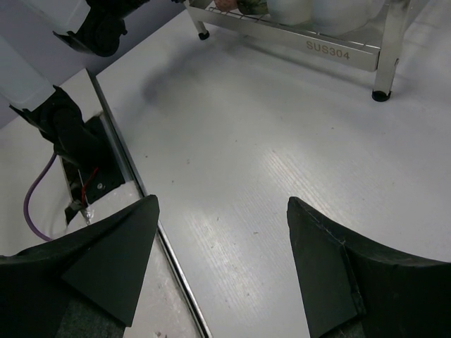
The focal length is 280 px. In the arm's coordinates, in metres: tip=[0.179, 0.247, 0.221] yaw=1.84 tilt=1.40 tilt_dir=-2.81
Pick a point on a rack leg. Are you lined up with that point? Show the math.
Rack leg: at (397, 20)
Going straight down, the gripper lands at: (291, 268)
Error right in the image ≈ 0.154 m
Error up in the image ≈ 0.216 m
Image right, in the arm's axes = (cos(yaw), sin(yaw)) = (cos(1.84), sin(1.84)) = (-0.266, 0.964)
Image up, in the arm's axes = (-sin(yaw), cos(yaw)) = (-0.964, -0.266)
Move = error right × image right + error up × image up = 0.154 × (-0.266, 0.964) + 0.216 × (-0.964, -0.266) = (-0.249, 0.091) m
Goal = tip + move = (0.179, 0.247) + (-0.249, 0.091) = (-0.070, 0.338) m
Length of the move = √((-0.249)² + 0.091²) = 0.265 m
Lined up (within 0.02 m)? 0.265 ≥ 0.02, so no
